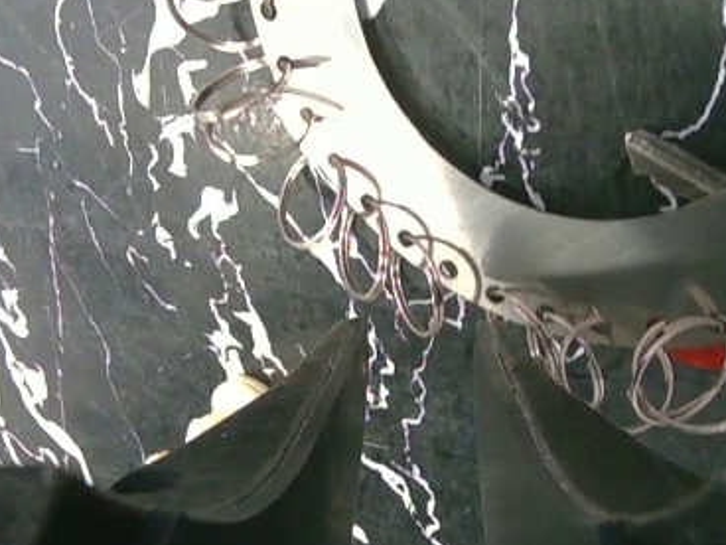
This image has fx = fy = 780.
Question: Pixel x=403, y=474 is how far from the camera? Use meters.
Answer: 0.216 m

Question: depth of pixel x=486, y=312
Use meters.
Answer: 0.172 m

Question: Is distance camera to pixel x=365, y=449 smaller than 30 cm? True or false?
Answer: true

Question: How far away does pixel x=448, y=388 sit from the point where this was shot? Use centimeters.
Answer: 19.0 cm

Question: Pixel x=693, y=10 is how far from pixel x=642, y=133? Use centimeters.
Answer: 2.2 cm

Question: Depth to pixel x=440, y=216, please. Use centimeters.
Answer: 16.0 cm

